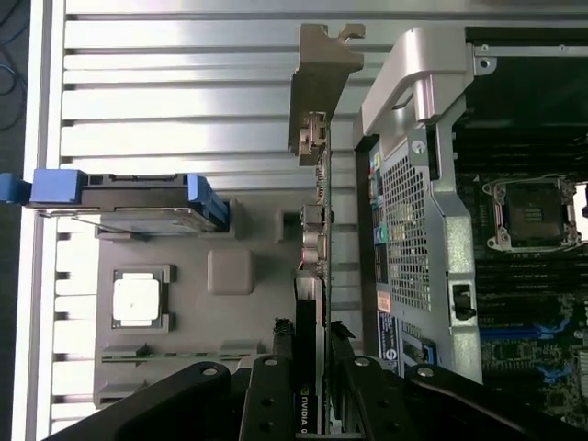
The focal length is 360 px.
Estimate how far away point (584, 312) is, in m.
0.359
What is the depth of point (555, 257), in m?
0.362
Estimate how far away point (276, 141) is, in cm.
38.7
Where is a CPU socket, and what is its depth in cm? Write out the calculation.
Location: (534, 209)
Opposite edges: (494, 218), (574, 211)
Apparent span = √((574 − 494)² + (218 − 211)²) = 80 px
True span ≈ 8.2 cm
Distance = focal length × true span ÷ apparent span = 360 × 8.2 ÷ 80 = 36.9 cm
